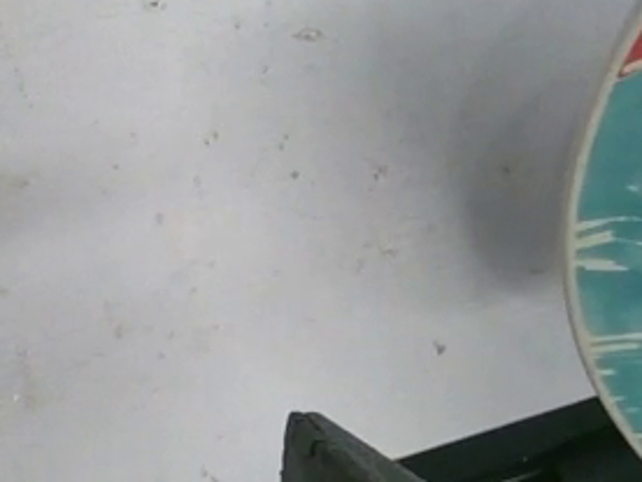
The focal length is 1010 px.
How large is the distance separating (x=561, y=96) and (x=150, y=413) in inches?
7.66

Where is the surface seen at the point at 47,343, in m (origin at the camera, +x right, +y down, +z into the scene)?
(-0.085, 0.032, 0.308)

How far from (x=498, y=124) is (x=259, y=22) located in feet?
0.34

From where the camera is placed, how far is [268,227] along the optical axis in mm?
346

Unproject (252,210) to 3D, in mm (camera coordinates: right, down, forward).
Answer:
(-24, -10, 343)

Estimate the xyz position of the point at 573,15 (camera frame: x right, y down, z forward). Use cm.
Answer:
(8.8, -8.1, 40.6)

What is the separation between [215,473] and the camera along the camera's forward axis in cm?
34.6

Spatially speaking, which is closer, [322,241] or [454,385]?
[322,241]

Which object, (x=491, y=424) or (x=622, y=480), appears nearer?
(x=491, y=424)

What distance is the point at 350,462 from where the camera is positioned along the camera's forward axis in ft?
0.39

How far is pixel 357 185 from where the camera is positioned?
14.32 inches

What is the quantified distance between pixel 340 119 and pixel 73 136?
0.10 meters

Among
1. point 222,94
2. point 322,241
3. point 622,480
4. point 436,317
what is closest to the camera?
point 222,94

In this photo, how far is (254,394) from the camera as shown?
35.1 cm

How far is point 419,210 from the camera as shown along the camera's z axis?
37.9cm

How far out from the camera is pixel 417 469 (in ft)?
1.29

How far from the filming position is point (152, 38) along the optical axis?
1.041ft

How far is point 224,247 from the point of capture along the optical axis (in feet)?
1.11

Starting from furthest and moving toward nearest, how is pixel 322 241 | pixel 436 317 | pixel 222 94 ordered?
1. pixel 436 317
2. pixel 322 241
3. pixel 222 94

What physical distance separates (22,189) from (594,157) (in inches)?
6.69

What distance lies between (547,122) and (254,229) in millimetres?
126

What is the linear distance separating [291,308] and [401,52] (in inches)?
3.76

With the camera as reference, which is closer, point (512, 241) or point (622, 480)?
point (512, 241)
